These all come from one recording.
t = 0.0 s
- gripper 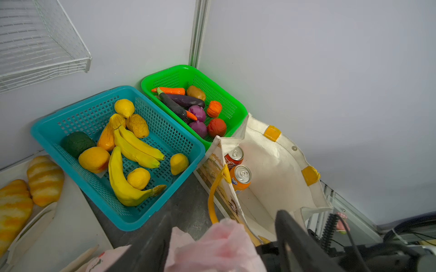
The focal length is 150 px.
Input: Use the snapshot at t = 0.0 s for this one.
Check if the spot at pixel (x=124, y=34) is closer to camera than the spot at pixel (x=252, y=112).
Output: yep
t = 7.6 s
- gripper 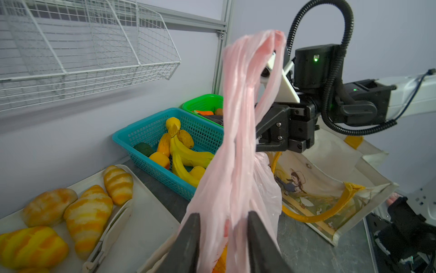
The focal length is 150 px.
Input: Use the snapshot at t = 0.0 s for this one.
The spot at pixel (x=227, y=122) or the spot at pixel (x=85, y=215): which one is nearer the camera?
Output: The spot at pixel (x=85, y=215) is nearer the lens.
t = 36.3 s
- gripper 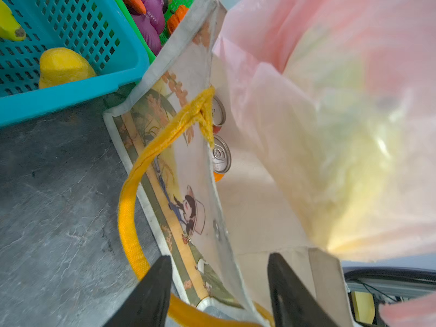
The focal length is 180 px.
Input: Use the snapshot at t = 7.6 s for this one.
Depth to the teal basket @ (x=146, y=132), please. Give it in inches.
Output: Roughly 20.3 inches from the viewpoint.
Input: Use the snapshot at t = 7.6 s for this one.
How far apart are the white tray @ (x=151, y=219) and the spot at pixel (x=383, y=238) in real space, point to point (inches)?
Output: I'd say 23.8 inches.
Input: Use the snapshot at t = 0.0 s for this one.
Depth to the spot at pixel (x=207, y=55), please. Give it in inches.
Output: Around 26.6 inches.
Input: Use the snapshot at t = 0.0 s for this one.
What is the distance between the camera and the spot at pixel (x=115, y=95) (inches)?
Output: Somewhere near 19.2 inches.
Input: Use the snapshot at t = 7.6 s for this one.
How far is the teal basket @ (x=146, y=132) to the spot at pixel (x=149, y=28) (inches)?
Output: About 11.5 inches.
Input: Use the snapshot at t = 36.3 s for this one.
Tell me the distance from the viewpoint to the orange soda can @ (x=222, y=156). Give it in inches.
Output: I'd say 9.9 inches.
